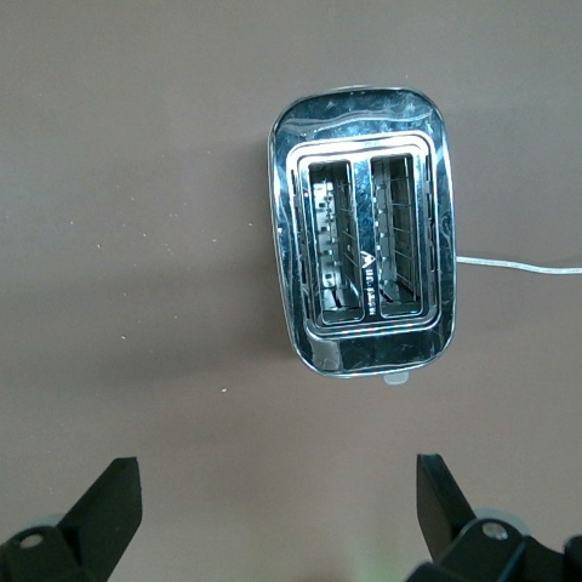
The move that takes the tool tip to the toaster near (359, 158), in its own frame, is 5.5 centimetres to the right, 14.5 centimetres up and 24.7 centimetres forward.
